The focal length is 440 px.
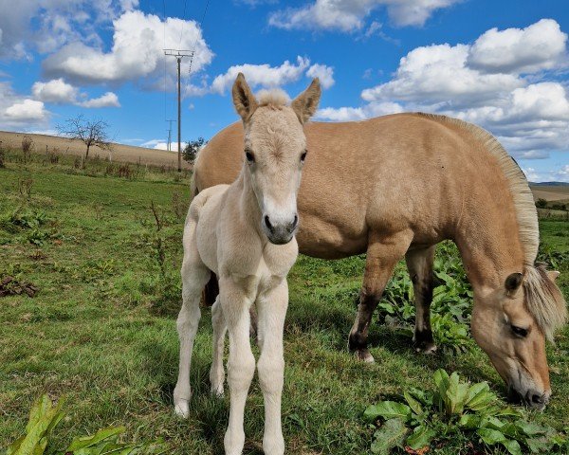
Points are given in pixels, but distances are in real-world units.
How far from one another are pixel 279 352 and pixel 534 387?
9.56 ft

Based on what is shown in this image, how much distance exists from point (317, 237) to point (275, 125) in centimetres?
307

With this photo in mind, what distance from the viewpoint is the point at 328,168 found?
17.9ft

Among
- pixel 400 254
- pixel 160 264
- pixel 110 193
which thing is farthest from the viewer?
pixel 110 193

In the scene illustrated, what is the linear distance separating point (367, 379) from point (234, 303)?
7.20ft

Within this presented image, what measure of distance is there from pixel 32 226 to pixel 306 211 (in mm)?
8146

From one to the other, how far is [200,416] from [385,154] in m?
3.60

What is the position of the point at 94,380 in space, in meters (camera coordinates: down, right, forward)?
(1.32, -1.64, 3.79)

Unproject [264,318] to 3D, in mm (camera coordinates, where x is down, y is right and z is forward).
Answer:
(613, -138, 2971)

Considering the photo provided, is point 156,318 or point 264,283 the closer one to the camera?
point 264,283

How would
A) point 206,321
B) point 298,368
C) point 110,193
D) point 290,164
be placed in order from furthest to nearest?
point 110,193
point 206,321
point 298,368
point 290,164

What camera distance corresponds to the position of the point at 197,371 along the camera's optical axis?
4.04m

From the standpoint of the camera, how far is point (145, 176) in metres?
27.3

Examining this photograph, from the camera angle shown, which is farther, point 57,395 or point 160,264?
point 160,264

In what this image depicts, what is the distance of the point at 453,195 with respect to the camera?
5062 mm

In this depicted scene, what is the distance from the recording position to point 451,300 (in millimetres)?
6410

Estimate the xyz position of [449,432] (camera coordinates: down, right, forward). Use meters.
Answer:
(1.55, 1.24, 3.31)

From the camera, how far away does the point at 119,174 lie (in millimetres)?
25703

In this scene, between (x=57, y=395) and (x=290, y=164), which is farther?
(x=57, y=395)

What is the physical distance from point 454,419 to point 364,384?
1.03 meters

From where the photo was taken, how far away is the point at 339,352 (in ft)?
16.5

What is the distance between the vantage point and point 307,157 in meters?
5.57

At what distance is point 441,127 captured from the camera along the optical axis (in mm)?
5441
